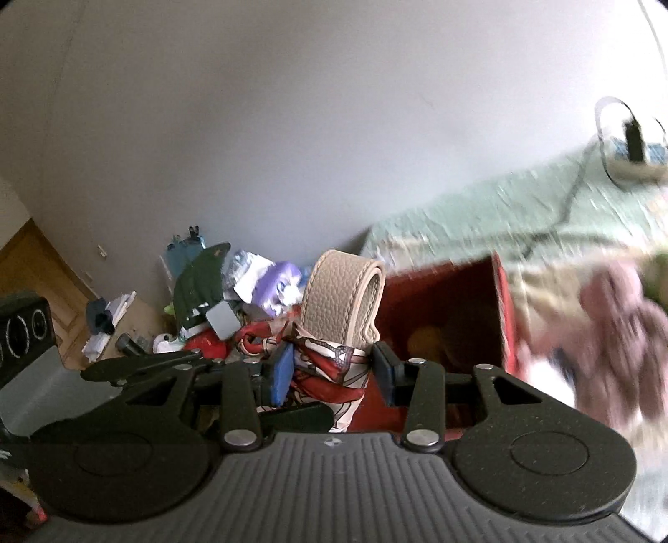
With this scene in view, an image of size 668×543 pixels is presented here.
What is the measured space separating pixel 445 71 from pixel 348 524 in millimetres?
655

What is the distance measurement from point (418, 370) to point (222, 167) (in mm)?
856

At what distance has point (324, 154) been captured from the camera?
2.295ft

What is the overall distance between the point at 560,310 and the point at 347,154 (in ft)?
1.801

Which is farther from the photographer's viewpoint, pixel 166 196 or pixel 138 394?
pixel 166 196

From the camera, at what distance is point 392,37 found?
1.540 ft

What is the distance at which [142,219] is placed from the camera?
108.2 cm

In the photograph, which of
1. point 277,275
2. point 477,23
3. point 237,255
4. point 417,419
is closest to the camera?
point 417,419

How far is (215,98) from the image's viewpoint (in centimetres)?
66.5

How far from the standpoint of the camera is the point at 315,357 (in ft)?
0.443

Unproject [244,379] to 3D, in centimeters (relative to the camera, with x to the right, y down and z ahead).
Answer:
(-2.6, 3.1, 8.3)

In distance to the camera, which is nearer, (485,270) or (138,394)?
(138,394)

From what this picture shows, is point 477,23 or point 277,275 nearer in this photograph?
point 477,23

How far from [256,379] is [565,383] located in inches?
9.65

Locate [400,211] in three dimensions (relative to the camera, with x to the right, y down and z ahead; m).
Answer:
(0.158, -0.147, 0.740)

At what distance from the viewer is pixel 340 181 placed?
2.421ft

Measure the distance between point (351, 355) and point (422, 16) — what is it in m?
0.611

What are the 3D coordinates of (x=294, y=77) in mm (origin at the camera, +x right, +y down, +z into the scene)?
(-89, -426, 584)

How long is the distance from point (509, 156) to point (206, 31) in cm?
76.5

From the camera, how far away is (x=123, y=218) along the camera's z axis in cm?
112.3

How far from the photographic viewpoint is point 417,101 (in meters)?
0.549

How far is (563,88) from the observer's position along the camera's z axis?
1.338 ft

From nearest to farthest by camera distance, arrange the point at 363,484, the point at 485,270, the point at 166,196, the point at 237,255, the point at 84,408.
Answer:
the point at 363,484 < the point at 84,408 < the point at 485,270 < the point at 237,255 < the point at 166,196
